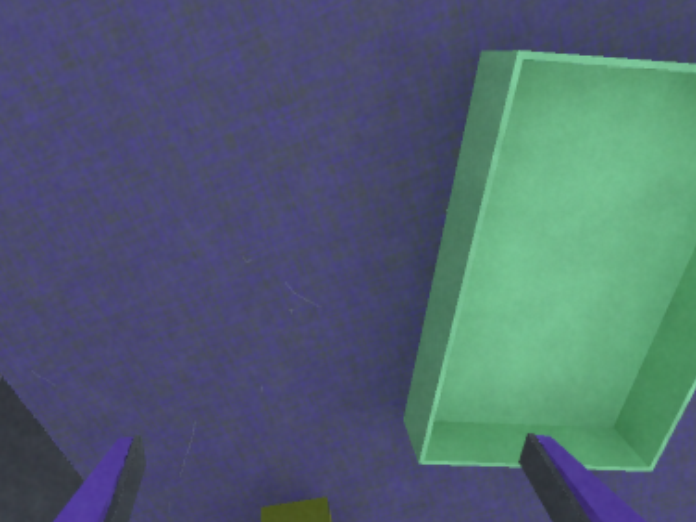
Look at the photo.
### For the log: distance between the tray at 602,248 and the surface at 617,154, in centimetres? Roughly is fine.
That's roughly 4 centimetres.

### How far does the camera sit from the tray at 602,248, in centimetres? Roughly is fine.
25 centimetres from the camera.

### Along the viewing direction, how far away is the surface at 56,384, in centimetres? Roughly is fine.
24 centimetres from the camera.

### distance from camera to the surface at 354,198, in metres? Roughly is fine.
Estimated at 0.23 metres.

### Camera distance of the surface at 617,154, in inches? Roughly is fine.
I'd say 9 inches.

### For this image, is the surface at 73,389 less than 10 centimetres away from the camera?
no

